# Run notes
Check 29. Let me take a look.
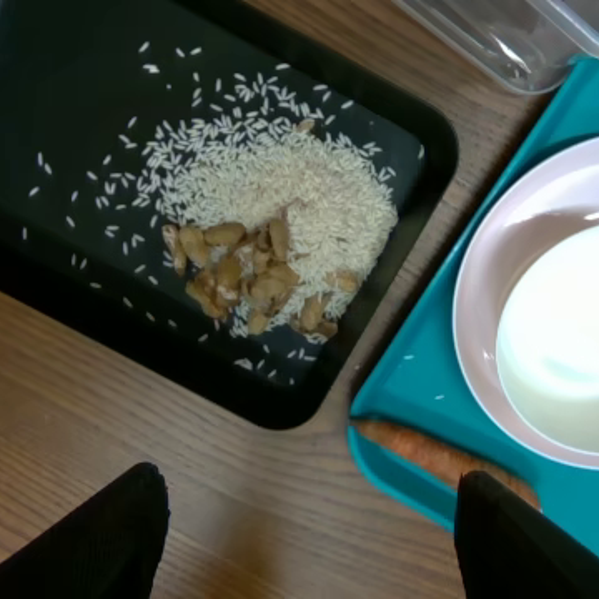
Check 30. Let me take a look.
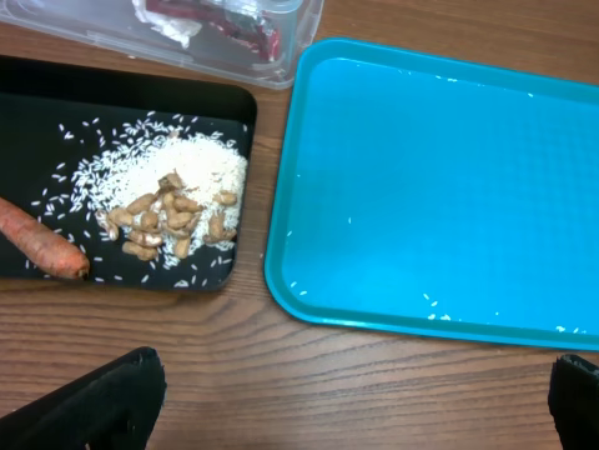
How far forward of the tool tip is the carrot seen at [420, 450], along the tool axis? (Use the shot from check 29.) 17.2 cm
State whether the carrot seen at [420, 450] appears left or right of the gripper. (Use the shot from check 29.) right
